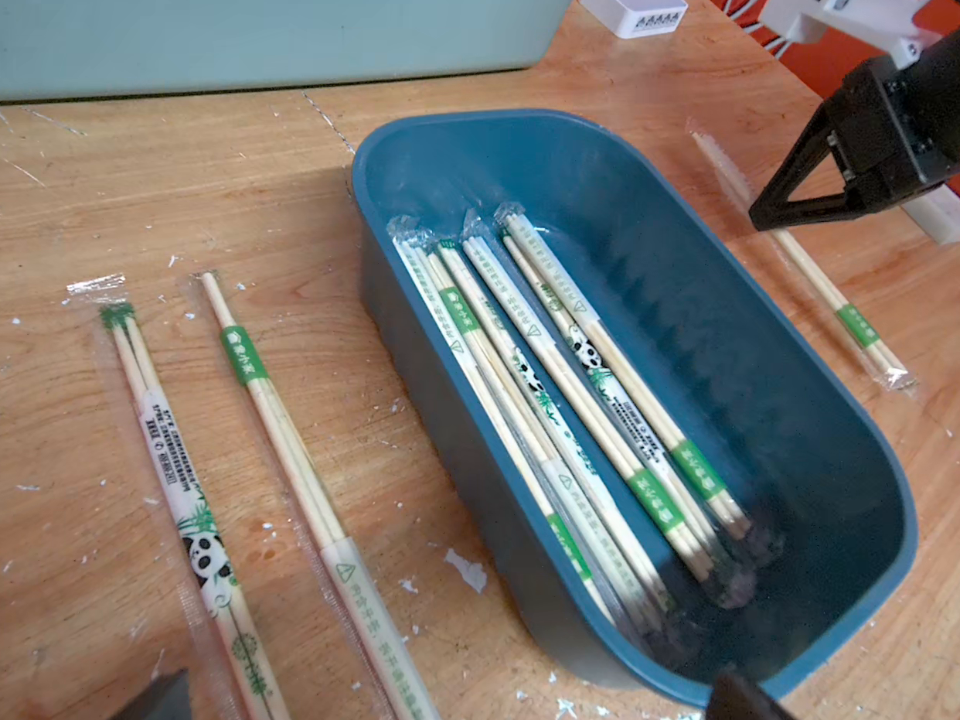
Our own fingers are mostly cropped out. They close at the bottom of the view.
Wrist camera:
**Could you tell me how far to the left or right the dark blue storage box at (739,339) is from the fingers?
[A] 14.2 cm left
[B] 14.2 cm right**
B

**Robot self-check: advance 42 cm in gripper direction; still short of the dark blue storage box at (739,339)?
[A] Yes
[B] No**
B

